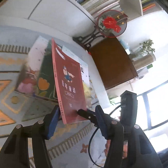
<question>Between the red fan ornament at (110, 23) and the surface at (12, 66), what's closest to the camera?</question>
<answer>surface at (12, 66)</answer>
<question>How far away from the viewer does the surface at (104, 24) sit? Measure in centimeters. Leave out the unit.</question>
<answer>36.4</answer>
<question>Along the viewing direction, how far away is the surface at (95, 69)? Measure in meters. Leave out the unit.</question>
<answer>0.513</answer>
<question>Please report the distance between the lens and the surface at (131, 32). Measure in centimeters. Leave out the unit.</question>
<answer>50.4</answer>
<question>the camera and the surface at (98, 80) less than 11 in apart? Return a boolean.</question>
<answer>False</answer>
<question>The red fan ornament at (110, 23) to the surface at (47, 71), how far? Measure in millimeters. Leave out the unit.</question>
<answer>450</answer>
